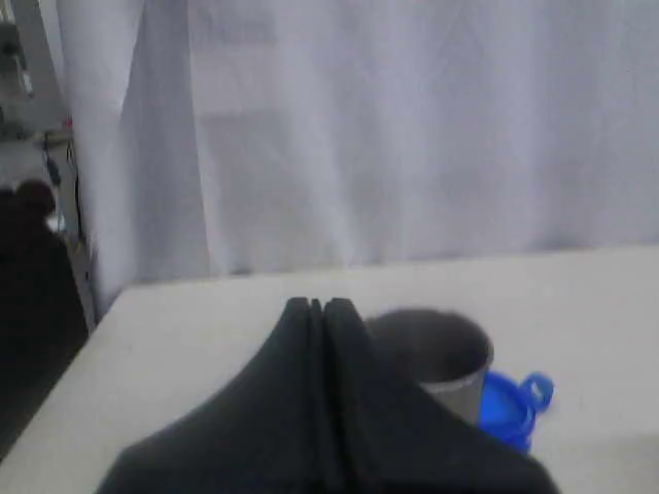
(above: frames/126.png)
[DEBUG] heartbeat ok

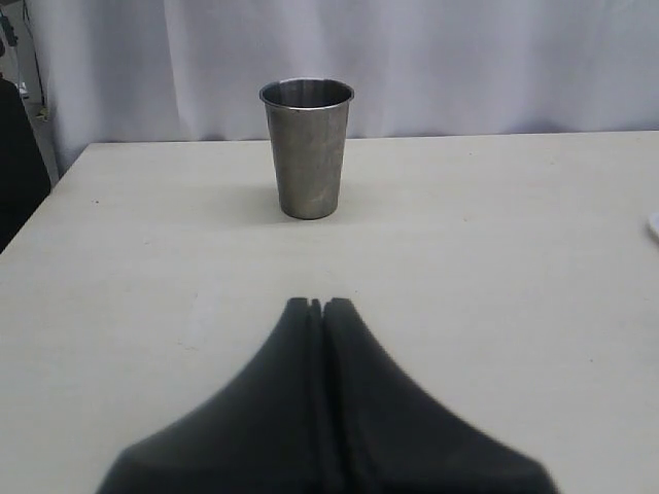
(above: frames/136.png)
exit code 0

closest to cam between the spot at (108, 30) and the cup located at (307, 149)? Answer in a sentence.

In this photo, of the spot at (108, 30) and the cup located at (307, 149), the one closer to the camera is the cup located at (307, 149).

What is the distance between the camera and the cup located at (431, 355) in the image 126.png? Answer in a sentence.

As far as I can tell, the cup located at (431, 355) in the image 126.png is 370 mm from the camera.

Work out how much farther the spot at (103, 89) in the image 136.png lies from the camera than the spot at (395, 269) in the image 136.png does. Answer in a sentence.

How much farther the spot at (103, 89) in the image 136.png is than the spot at (395, 269) in the image 136.png from the camera: 194 mm.

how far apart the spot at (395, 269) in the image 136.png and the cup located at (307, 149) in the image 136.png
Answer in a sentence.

In the real scene, the spot at (395, 269) in the image 136.png and the cup located at (307, 149) in the image 136.png are separated by 137 mm, point to point.

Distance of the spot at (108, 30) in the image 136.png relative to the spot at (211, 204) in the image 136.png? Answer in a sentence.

A string stretched from the spot at (211, 204) in the image 136.png to the spot at (108, 30) in the image 136.png would measure 255 mm.

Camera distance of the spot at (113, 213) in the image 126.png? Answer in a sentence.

Along the camera's viewing axis, the spot at (113, 213) in the image 126.png is 694 mm out.

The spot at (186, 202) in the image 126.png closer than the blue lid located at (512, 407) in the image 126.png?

No.

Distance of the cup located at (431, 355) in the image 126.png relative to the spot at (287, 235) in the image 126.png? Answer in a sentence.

Going straight from the spot at (287, 235) in the image 126.png to the cup located at (431, 355) in the image 126.png covers 371 mm.

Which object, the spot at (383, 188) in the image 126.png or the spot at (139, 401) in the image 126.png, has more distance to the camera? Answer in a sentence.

Of the spot at (383, 188) in the image 126.png and the spot at (139, 401) in the image 126.png, the camera is farther from the spot at (383, 188) in the image 126.png.

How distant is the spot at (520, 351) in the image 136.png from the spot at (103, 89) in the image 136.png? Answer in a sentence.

The distance separating the spot at (103, 89) in the image 136.png and the spot at (520, 351) in the image 136.png is roughly 567 mm.

